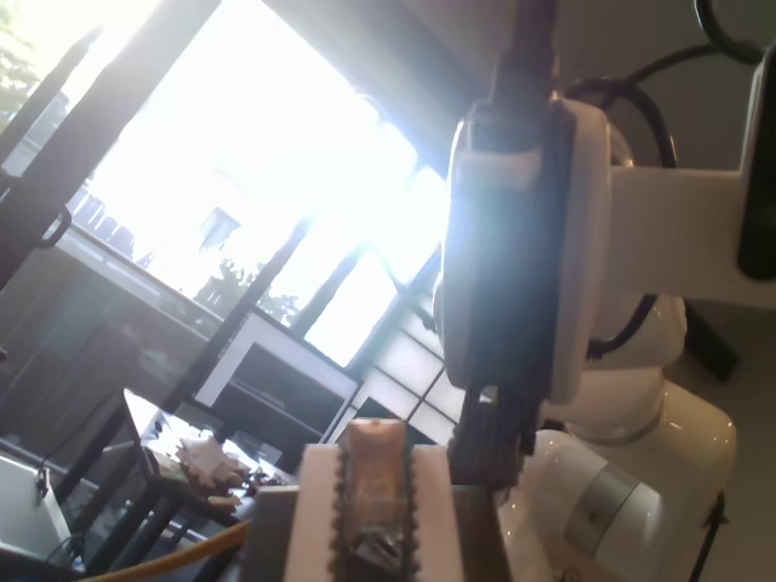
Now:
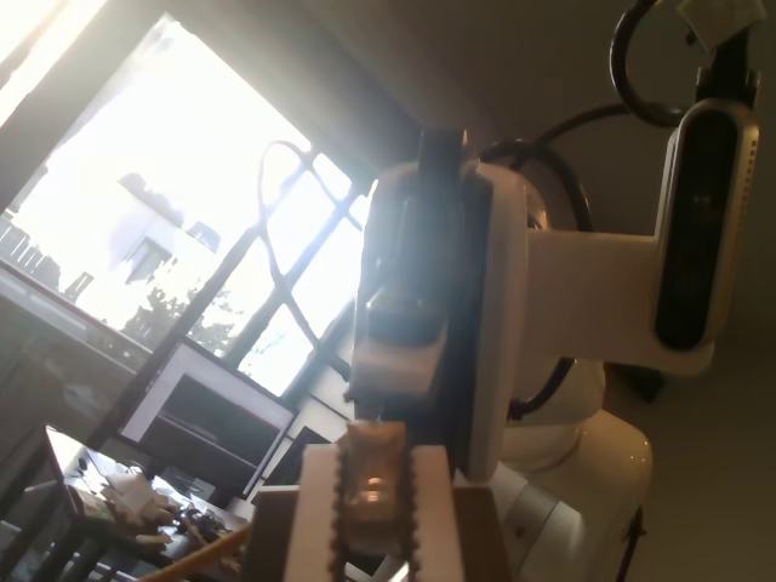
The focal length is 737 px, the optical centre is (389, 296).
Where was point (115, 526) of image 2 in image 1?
[188, 487]
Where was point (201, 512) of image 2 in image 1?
[269, 476]
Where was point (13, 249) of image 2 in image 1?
[91, 217]
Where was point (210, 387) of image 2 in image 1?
[278, 356]
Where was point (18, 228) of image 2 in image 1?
[95, 197]
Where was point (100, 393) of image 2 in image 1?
[174, 358]
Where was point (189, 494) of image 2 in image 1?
[258, 458]
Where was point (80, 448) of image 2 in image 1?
[156, 411]
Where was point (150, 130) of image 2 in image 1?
[222, 102]
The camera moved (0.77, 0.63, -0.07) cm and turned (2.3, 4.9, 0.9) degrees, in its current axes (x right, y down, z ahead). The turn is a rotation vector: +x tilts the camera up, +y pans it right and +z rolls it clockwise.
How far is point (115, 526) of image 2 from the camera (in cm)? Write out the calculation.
Same point in image 1: (188, 487)
Lens distortion: small
Corrected for the turn = (188, 487) rotated by (-2.3, -4.9, -0.9) degrees = (119, 529)
Parallax in x = 119 - 115 = 4 px, too small to triangulate
Depth by eye ≈ 182.3 cm
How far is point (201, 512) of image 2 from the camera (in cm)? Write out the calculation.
Same point in image 1: (269, 476)
Lens distortion: small
Corrected for the turn = (269, 476) rotated by (-2.3, -4.9, -0.9) degrees = (205, 514)
Parallax in x = 205 - 201 = 4 px, too small to triangulate
Depth by eye ≈ 232.2 cm
